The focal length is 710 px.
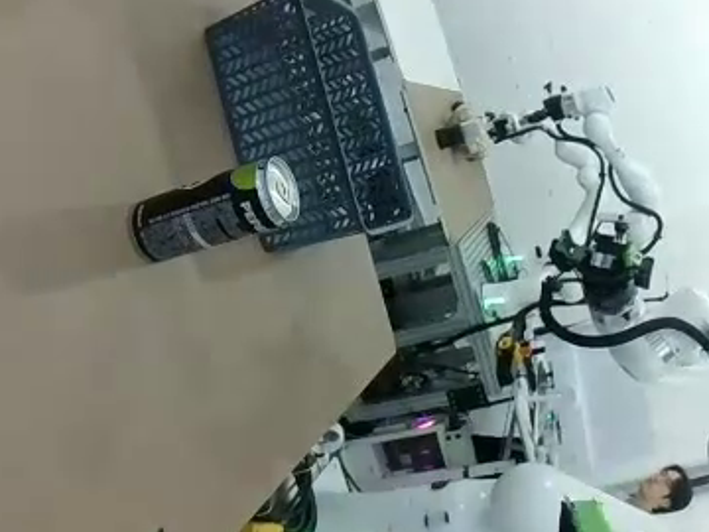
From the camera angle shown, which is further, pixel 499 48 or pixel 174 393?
pixel 499 48

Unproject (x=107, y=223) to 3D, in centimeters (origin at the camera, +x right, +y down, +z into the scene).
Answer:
(-20.3, -3.6, 56.5)

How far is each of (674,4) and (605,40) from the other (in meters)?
0.464

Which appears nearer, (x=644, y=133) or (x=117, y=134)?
(x=117, y=134)

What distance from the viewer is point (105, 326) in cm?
53.1

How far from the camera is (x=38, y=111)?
511 millimetres

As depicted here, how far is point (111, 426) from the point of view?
0.510 meters

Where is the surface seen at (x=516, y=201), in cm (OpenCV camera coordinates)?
(91.4, -36.5, 396.0)

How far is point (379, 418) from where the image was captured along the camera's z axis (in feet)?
9.393

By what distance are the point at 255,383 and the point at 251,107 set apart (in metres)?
0.309

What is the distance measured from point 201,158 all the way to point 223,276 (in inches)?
5.02

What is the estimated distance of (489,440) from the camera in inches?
112.81

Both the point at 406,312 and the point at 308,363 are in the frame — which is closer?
the point at 308,363

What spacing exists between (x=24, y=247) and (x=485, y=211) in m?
2.635

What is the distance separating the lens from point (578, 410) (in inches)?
109.37

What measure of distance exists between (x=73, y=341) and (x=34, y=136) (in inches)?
6.25

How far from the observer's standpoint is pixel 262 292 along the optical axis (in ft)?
2.586

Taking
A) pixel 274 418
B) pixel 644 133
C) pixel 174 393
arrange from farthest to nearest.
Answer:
pixel 644 133
pixel 274 418
pixel 174 393

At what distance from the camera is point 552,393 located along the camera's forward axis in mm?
2833

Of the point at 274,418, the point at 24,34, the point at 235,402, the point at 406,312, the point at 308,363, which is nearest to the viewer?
the point at 24,34

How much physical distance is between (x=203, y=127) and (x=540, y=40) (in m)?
3.566

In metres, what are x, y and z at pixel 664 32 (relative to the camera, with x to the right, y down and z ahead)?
(1.740, -1.329, 3.638)

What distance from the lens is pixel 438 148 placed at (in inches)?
98.43
